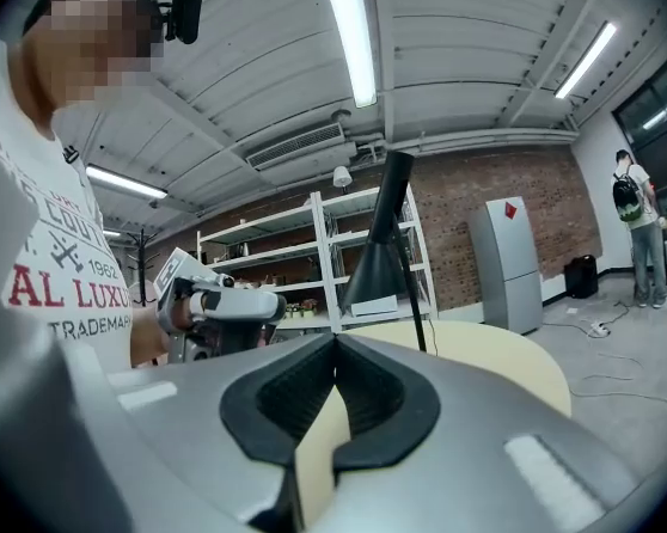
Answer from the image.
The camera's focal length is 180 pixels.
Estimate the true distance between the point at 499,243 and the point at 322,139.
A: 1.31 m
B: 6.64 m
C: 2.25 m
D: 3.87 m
C
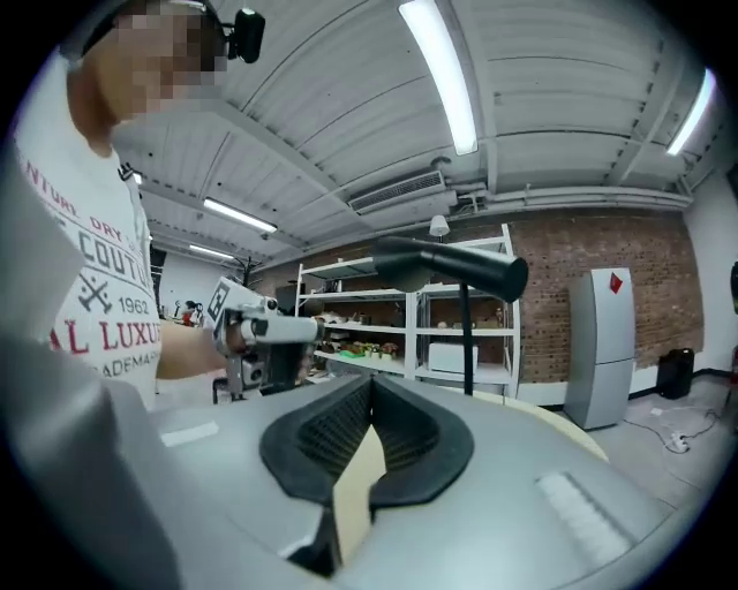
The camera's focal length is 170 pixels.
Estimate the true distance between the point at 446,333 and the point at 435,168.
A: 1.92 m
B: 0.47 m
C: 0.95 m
A
